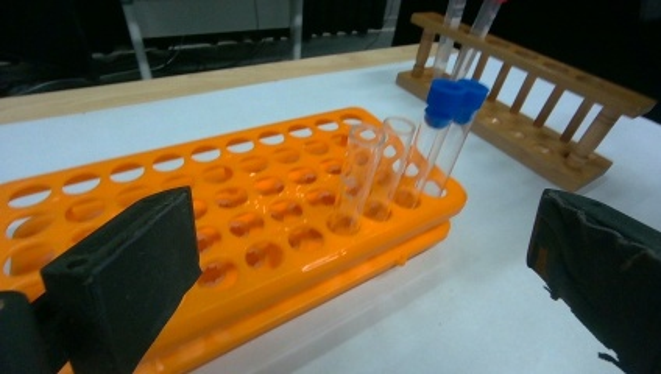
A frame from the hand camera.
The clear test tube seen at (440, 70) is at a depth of 15.8 inches.
